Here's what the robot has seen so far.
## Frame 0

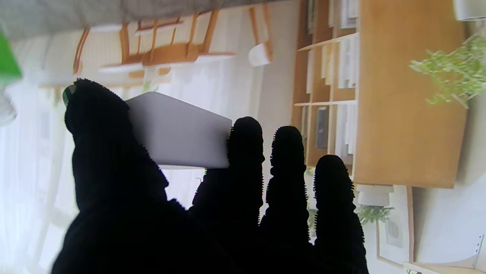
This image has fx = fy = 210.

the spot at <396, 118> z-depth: 34.5 cm
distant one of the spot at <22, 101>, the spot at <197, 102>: the spot at <22, 101>
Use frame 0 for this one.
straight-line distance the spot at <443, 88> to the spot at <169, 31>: 58.0 cm
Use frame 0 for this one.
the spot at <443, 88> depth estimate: 33.0 cm
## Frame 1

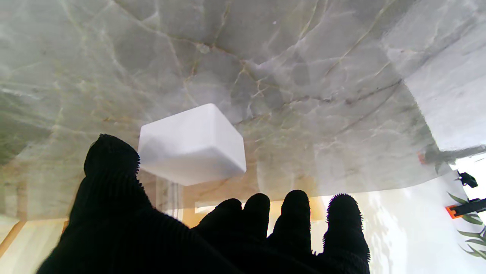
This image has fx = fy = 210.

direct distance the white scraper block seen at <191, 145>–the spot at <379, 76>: 12.0 cm
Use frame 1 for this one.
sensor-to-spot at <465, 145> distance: 24.4 cm
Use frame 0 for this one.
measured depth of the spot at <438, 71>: 33.4 cm
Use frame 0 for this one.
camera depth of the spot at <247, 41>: 45.1 cm
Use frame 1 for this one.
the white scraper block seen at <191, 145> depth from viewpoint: 12.3 cm
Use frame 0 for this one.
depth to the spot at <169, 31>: 53.2 cm
